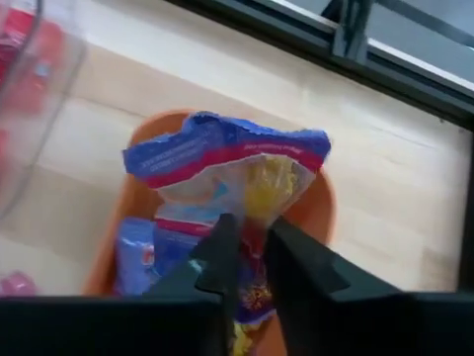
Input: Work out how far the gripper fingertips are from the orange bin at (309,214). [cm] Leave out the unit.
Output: 7.3
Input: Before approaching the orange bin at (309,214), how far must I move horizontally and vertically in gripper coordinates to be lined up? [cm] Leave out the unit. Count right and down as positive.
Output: (3.3, 2.4)
